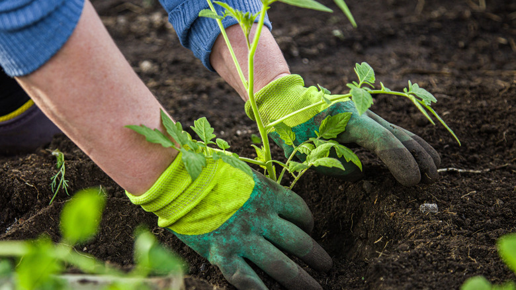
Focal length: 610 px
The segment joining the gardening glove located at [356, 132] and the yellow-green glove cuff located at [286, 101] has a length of 8 cm.
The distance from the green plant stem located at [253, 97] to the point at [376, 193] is 19 cm.
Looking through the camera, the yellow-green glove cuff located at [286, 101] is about 66 cm away.
